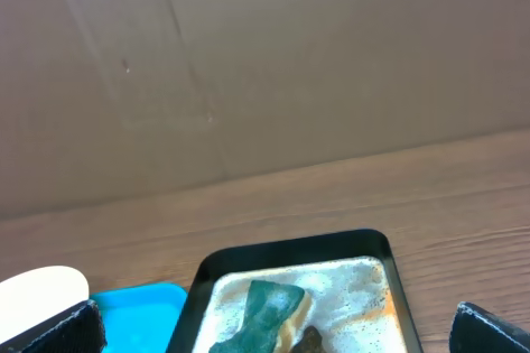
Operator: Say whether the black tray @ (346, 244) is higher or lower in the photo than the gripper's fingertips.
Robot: higher
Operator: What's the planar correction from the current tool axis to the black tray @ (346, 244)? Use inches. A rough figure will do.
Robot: 3 inches to the right, 5 inches down
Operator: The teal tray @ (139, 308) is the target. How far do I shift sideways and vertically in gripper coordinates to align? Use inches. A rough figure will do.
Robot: 6 inches to the left, 8 inches down
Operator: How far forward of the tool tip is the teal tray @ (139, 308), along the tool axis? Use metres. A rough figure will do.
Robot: 0.23 metres
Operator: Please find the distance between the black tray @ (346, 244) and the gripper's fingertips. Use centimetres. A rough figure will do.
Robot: 28 centimetres
